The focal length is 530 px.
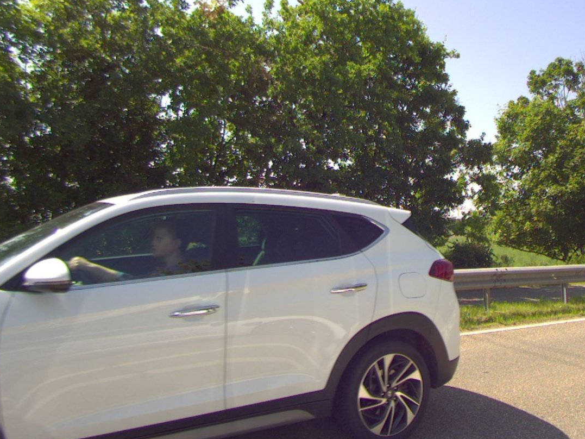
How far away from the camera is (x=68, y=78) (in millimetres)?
11710

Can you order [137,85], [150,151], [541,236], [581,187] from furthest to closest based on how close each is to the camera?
1. [541,236]
2. [581,187]
3. [150,151]
4. [137,85]

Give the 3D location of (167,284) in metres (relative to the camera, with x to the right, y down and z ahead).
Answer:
(-0.68, 0.34, 3.05)

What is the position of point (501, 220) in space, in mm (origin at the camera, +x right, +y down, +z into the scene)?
(8372, 53, 20653)

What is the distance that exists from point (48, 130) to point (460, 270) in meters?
9.39

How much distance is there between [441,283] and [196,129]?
8.18 metres

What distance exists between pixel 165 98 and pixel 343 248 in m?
8.99

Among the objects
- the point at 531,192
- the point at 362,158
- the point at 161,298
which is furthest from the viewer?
the point at 531,192

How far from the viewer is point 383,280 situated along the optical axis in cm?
353

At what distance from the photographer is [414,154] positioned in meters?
14.1

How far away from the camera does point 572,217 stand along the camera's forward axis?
62.6 feet

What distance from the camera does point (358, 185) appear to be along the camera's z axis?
530 inches

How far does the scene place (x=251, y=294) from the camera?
3.13 meters

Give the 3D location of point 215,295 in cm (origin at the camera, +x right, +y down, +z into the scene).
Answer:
(-42, 41, 306)

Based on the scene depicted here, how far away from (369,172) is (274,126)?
8.99 ft

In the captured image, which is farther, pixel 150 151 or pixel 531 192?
pixel 531 192

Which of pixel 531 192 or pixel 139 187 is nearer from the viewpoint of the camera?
pixel 139 187

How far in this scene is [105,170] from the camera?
1252 centimetres

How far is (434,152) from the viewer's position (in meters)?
13.6

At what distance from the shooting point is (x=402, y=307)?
3549 mm

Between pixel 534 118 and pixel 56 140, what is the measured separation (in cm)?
1622

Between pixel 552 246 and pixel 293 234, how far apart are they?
20.9 meters

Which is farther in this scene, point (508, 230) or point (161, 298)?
point (508, 230)
